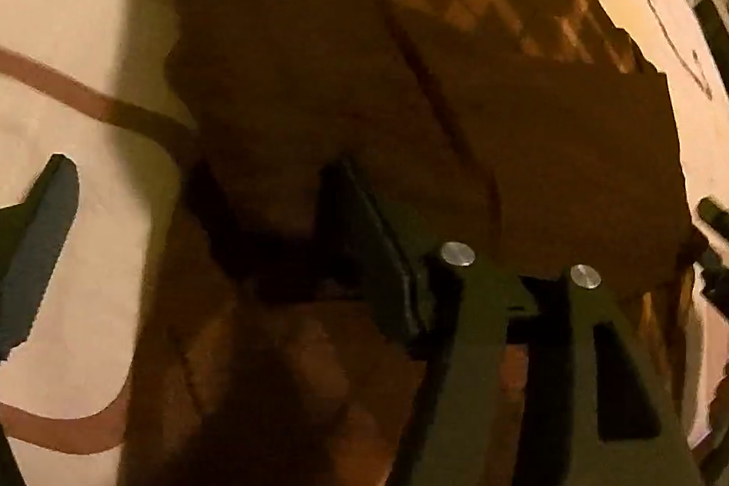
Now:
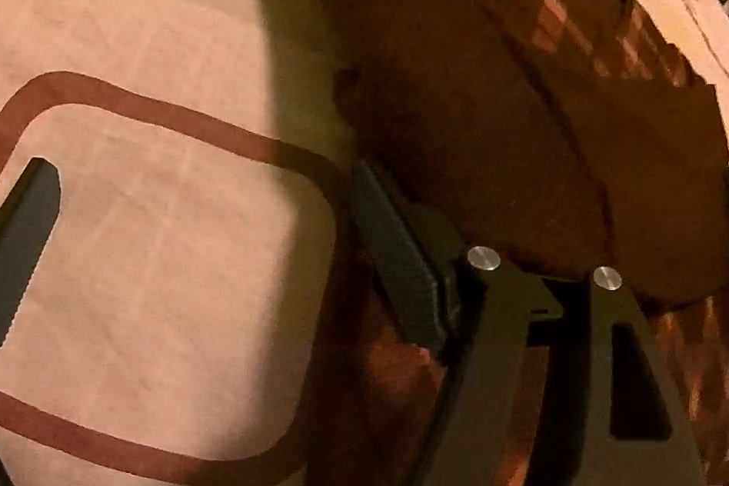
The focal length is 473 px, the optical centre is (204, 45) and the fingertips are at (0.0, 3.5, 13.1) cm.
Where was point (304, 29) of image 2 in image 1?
out of view
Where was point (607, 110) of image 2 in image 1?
[516, 91]
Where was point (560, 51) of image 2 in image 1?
[479, 26]
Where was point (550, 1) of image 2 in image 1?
out of view
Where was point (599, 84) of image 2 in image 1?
[516, 63]
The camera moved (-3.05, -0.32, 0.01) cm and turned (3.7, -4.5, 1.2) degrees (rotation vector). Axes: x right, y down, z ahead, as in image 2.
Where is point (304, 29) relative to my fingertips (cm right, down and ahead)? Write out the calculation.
Same point in image 1: out of view, so can't triangulate
Estimated depth ≈ 16.1 cm
Right of the camera = (x - centre x) · depth / focal length = (304 - 204) · 16.1 / 473 = 3.4 cm
Down from the camera = (y - centre y) · depth / focal length = (29 - 45) · 16.1 / 473 = -0.5 cm
From the fingertips = (right, down, depth) - fingertips = (3.4, -0.5, 16.1) - (0.0, 3.5, 13.1) = (3.4, -4.0, 3.0) cm
Between the fingers? no
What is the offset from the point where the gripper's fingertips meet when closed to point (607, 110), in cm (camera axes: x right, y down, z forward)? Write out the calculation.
Same point in image 1: (516, 91)
Lens distortion: too large to triangulate
Estimated depth ≈ 17.0 cm
Right of the camera ≈ 20.2 cm
Down from the camera ≈ 3.3 cm
From the fingertips = (right, down, depth) - fingertips = (20.2, 3.3, 17.0) - (0.0, 3.5, 13.1) = (20.2, -0.2, 3.9) cm
Between the fingers? no
